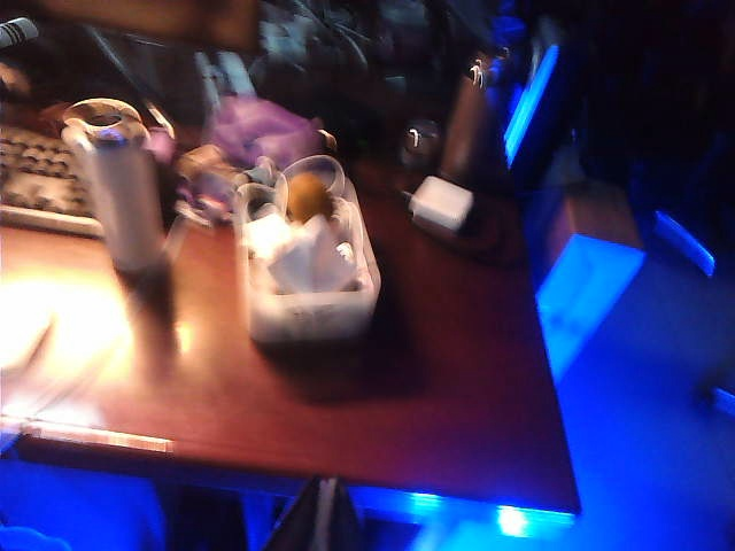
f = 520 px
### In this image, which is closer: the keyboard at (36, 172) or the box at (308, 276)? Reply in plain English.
The box, it seems.

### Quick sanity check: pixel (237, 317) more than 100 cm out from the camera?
No.

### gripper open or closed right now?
Can't tell, the jaws aren't clearly visible.

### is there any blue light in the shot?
Yes, there's bright blue light along the right side and bottom.

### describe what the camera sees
A blurry view of a reddish-brown desk with a clear plastic container holding white and brownish items, a tall light-colored cylinder, part of a keyboard, a purple item and a small white block, with blue light around the desk.

